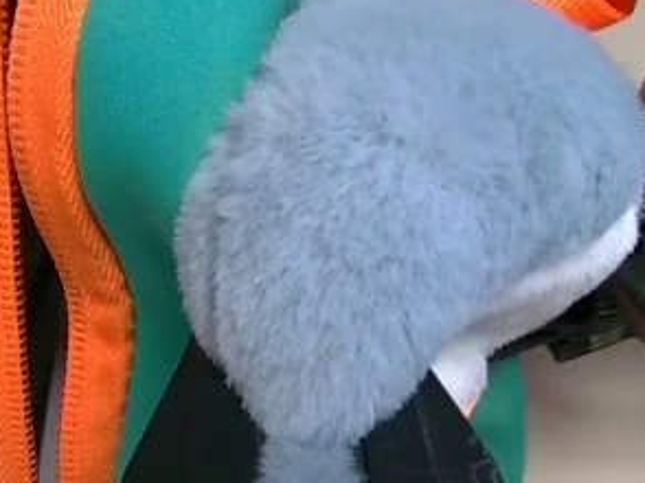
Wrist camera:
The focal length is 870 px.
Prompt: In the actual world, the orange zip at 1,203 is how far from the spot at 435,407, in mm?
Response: Looks like 69 millimetres.

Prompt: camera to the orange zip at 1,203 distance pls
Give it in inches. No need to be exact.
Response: About 5 inches.

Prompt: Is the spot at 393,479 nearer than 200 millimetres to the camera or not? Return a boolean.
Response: true

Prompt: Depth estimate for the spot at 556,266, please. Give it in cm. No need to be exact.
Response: 10 centimetres, roughly.

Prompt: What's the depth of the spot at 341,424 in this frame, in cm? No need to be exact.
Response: Looks like 8 centimetres.

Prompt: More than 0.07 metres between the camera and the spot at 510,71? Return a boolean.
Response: true

